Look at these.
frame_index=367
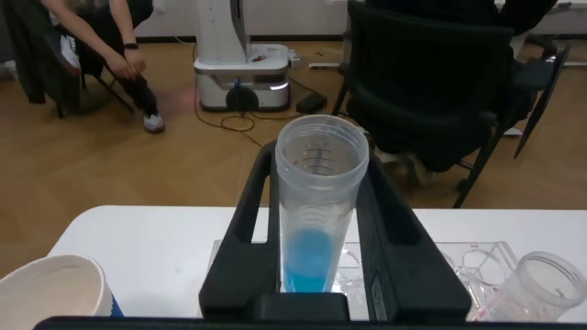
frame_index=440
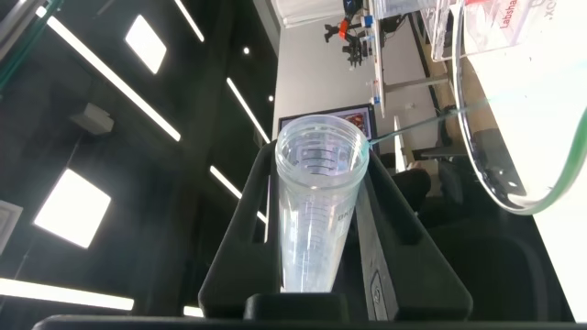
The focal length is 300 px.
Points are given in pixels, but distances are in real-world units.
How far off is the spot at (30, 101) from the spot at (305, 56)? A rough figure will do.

3.3m

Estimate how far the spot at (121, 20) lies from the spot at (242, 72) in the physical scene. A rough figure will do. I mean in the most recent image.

2.1m

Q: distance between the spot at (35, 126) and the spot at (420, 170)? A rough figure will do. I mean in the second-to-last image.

2.2m

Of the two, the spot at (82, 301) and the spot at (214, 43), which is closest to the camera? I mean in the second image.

the spot at (82, 301)

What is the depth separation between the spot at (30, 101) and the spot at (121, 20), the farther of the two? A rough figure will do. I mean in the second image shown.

0.8m

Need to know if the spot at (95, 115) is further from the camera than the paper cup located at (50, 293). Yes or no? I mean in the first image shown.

yes

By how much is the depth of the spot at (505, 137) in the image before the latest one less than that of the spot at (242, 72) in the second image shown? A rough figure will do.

3.8m

